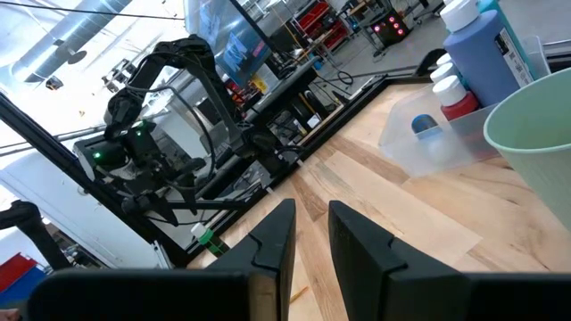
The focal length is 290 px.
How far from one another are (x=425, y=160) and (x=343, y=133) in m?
0.37

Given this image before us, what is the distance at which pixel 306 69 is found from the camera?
4.101ft

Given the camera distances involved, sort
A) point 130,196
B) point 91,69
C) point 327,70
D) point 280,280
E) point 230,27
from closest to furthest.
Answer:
point 280,280 → point 130,196 → point 230,27 → point 91,69 → point 327,70

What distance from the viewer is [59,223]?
3.43m

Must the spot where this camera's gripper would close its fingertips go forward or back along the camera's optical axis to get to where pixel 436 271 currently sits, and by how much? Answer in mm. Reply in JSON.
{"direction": "back", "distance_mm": 52}

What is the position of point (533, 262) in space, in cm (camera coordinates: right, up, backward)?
(19.0, -7.6, -22.0)

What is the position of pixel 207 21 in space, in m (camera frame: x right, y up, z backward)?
(-0.340, 0.607, -1.235)

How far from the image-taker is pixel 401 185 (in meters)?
0.40

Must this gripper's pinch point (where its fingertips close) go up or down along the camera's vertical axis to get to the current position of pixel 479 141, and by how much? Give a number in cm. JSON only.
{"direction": "up", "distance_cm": 4.2}

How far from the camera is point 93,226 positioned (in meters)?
3.58

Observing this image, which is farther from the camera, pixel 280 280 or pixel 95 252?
pixel 95 252

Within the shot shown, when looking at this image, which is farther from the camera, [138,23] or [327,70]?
[327,70]

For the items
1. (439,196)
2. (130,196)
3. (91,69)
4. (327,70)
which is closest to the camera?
(439,196)

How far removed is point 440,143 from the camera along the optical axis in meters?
0.34

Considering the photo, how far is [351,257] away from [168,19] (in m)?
4.93

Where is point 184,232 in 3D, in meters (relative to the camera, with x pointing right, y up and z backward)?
(-0.290, -0.196, -0.817)

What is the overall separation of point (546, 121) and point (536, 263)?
0.11 meters

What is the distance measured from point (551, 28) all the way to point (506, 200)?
2.69 metres

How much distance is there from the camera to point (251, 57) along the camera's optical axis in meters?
1.19

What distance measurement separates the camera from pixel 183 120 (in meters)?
4.68

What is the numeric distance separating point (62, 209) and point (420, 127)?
426.2 centimetres

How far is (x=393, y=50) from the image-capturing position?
4301 millimetres

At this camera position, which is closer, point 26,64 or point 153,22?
point 26,64

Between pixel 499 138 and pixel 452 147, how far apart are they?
0.13m

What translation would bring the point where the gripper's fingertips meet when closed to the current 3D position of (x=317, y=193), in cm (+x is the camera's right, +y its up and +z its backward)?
(4.9, -4.2, -46.1)

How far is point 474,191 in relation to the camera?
1.017ft

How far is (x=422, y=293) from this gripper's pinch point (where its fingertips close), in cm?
6.4
